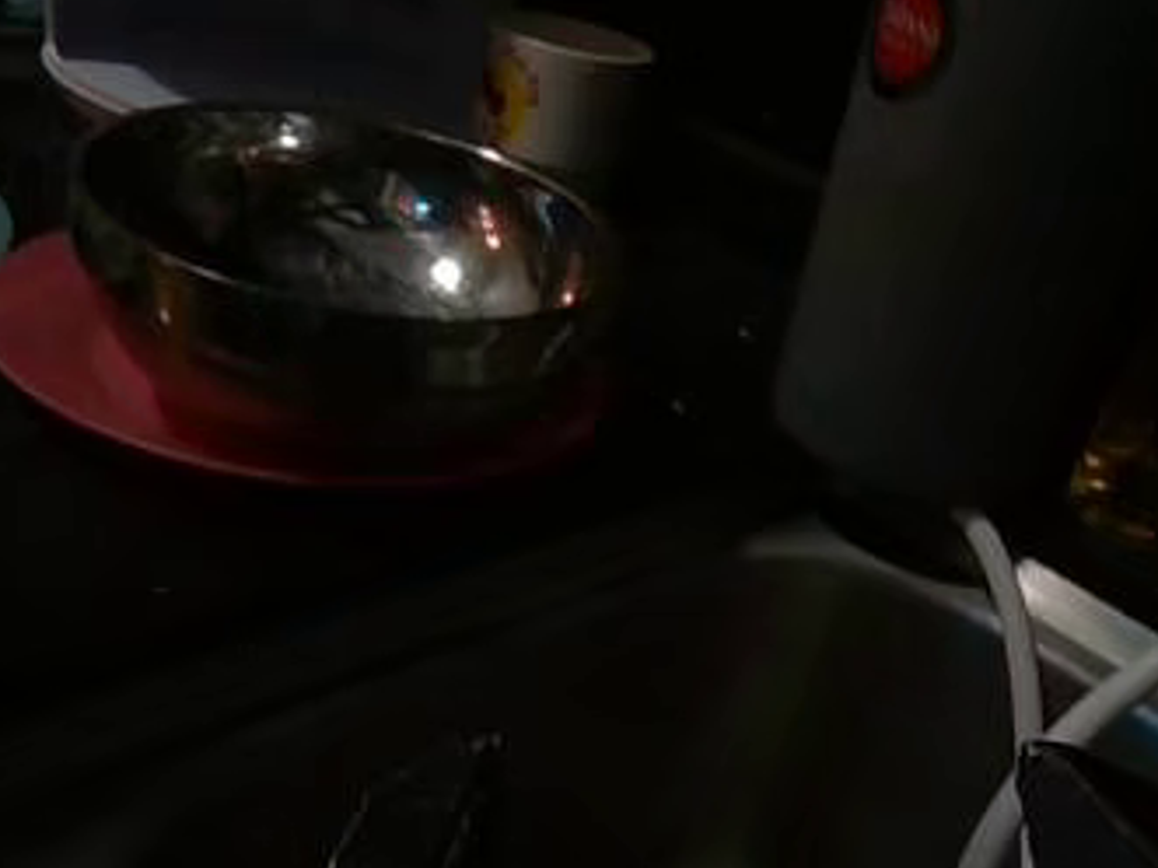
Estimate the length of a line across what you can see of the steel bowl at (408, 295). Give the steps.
True span: about 15.4 cm
Edges: (75, 242), (604, 327)
Span in the image = sqrt((604 - 75)^2 + (327 - 242)^2) = 536 px
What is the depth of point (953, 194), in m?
0.472
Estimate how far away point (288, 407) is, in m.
0.410
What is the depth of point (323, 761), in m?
0.418
